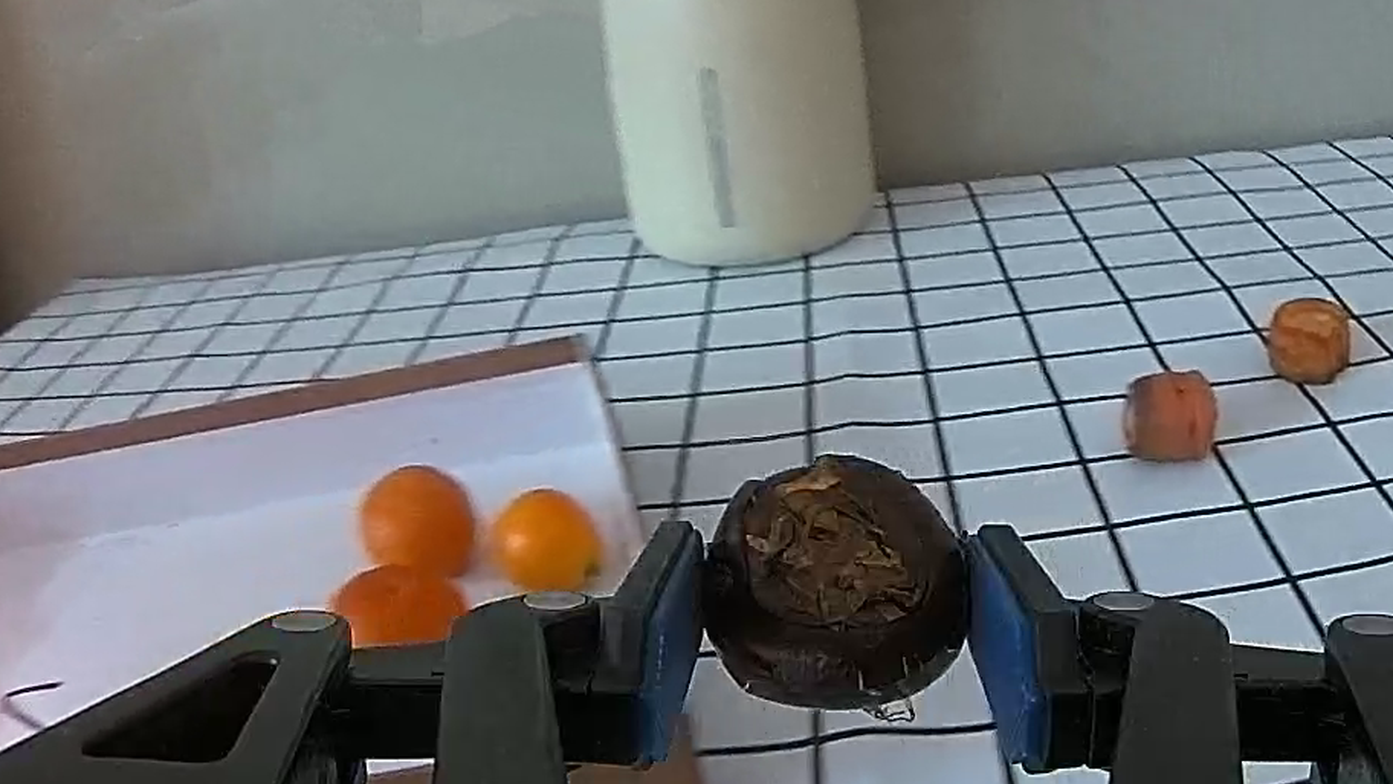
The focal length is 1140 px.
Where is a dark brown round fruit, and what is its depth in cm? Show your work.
Location: (834, 576)
Edge pixels: (834, 456), (834, 709)
Apparent size = 709 - 456 = 253 px
Actual size: about 3.4 cm
Depth = focal length * actual size / apparent size = 1140 * 3.4 / 253 = 15.3 cm
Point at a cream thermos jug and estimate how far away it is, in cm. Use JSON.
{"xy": [732, 38], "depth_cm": 53.5}
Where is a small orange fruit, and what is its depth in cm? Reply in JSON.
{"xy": [393, 605], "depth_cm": 28.4}
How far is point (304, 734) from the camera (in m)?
0.08
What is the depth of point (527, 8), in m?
0.64
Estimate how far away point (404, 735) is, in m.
0.09
